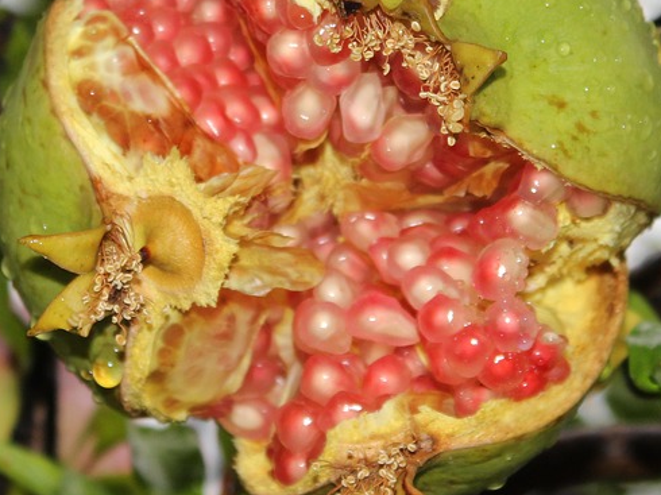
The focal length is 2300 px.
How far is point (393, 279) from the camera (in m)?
0.312
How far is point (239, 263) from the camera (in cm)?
30.9
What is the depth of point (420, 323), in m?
0.308
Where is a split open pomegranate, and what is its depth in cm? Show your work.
Pixel: (340, 177)
Edges: (19, 84), (619, 265)
Size in the image = √((619 − 19)² + (265 − 84)²) = 627 px
Physical size ≈ 8.3 cm
Distance from the camera = focal length × physical size / size in the image = 2300 × 8.3 / 627 = 30.4 cm
